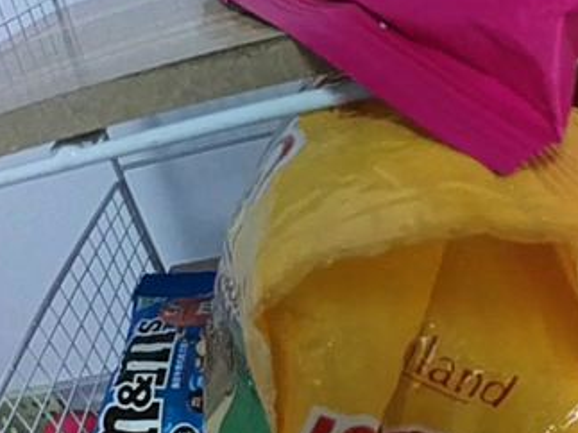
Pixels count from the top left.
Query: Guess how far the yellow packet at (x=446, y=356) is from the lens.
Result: 8.4 cm.
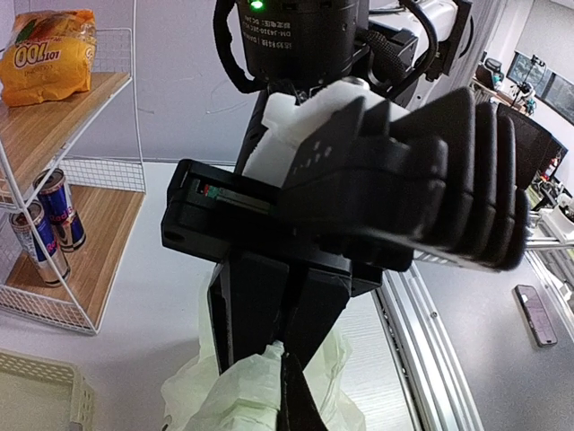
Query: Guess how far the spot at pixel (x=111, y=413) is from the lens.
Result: 28.1 cm.
